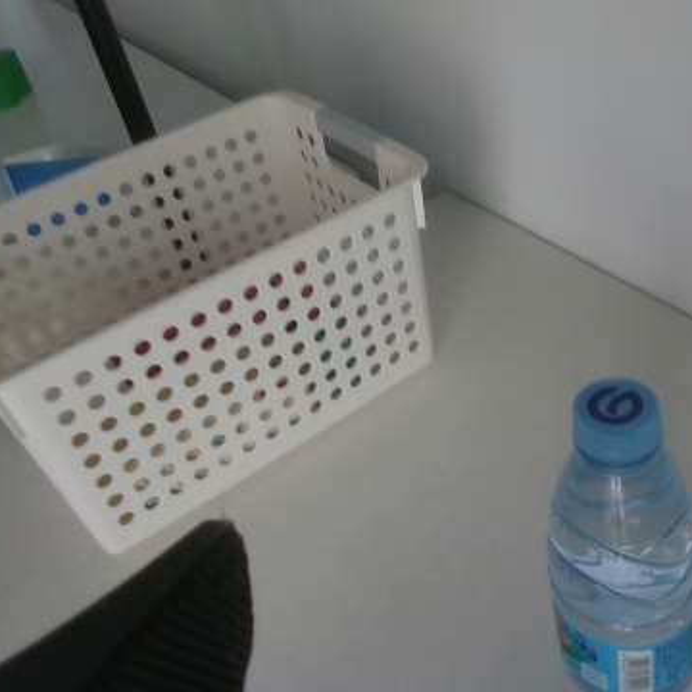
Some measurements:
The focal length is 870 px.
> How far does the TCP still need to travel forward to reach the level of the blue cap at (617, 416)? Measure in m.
0.176
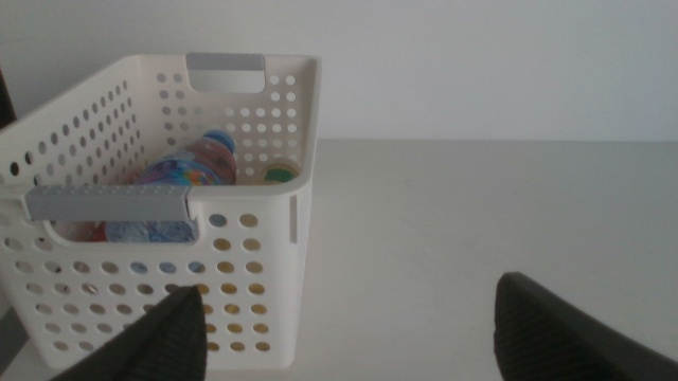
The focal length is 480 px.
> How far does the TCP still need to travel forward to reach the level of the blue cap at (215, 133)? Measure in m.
0.352
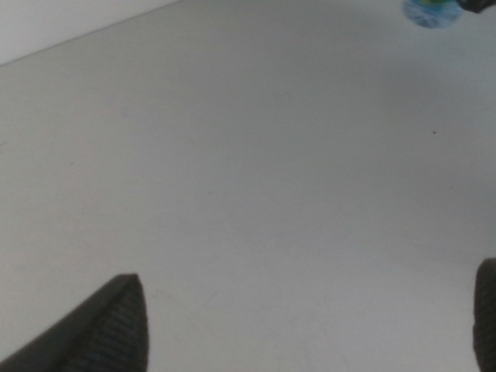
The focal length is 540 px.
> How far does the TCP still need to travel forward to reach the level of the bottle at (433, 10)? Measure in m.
0.423
